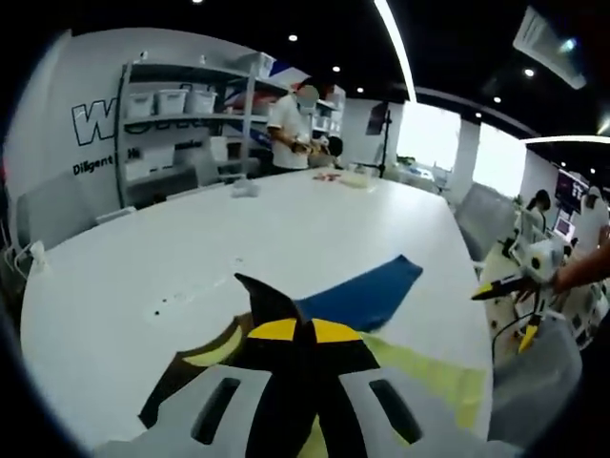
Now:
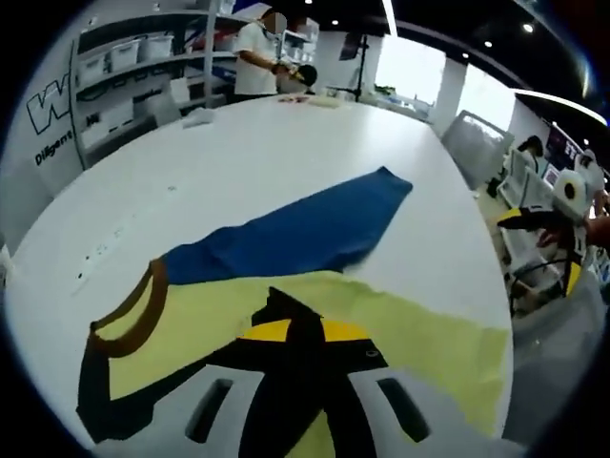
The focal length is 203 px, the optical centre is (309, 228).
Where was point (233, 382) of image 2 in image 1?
on the gripper
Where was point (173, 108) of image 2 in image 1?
[212, 165]
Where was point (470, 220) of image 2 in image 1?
[468, 292]
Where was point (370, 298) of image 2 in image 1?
[387, 348]
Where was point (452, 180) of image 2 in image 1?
[458, 258]
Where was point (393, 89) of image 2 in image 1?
[413, 159]
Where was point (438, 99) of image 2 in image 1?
[456, 164]
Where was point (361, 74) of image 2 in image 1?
[385, 149]
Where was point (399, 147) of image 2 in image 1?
[416, 231]
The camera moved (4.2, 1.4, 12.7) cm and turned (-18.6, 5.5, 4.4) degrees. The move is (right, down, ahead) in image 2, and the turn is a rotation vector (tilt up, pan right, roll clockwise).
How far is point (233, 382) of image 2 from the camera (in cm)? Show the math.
Match in image 1: it moves with the camera, so can't triangulate
Depth by eye ≈ 4.7 cm
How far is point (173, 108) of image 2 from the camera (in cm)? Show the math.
Match in image 1: (212, 165)
Lens distortion: too large to triangulate
Depth by eye ≈ 135.8 cm
